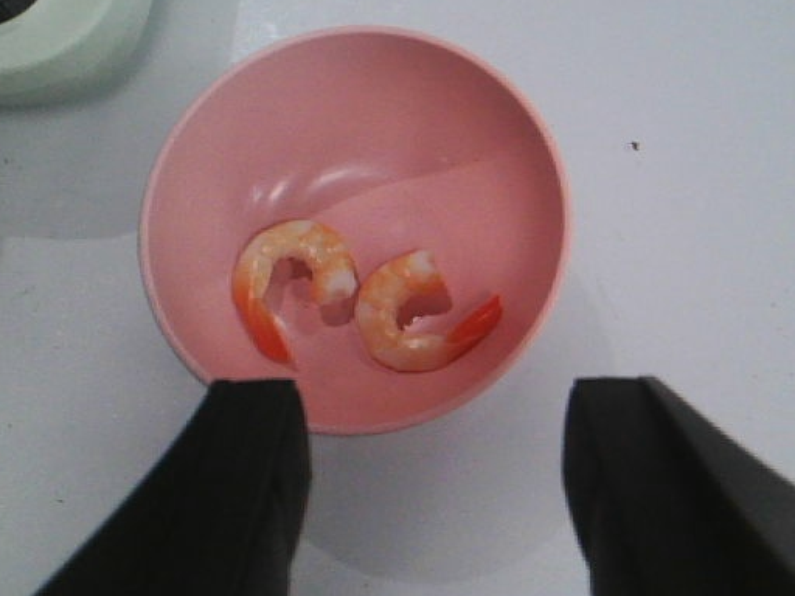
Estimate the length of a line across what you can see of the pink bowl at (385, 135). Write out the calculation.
True size ≈ 13.0 cm
Edges: (168, 141), (545, 311)
Size in pixels = √((545 - 168)² + (311 - 141)²) = 414 px
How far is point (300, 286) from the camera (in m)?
0.276
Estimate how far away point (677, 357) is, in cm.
27.1
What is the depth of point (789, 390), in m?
0.266
